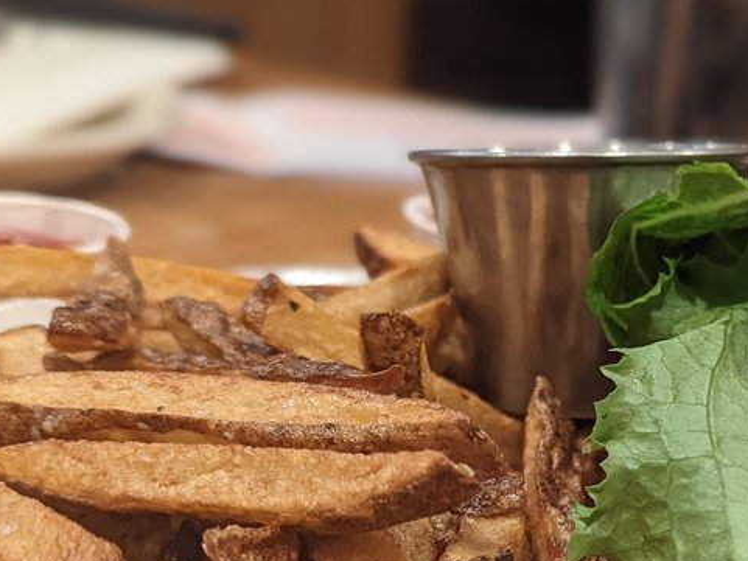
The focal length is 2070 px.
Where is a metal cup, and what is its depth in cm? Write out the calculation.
Pixel: (541, 254)
Endpoints: (479, 390), (591, 151)
Span in the image = sqrt((591 - 479)^2 + (390 - 151)^2) = 264 px
Actual span: about 5.3 cm
Depth = focal length * actual span / span in the image = 2070 * 5.3 / 264 = 41.6 cm
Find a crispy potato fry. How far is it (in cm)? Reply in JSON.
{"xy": [216, 414], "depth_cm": 34.2}
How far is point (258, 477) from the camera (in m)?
0.333
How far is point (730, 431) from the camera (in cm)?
36.4
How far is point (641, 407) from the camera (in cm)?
36.7
